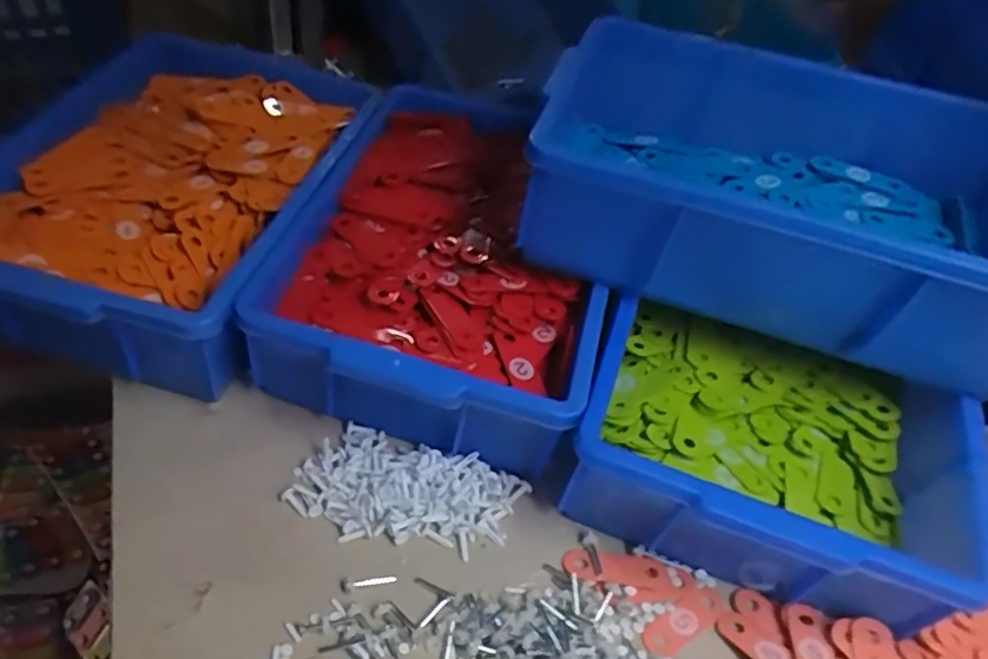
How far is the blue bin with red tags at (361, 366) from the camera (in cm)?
56.4
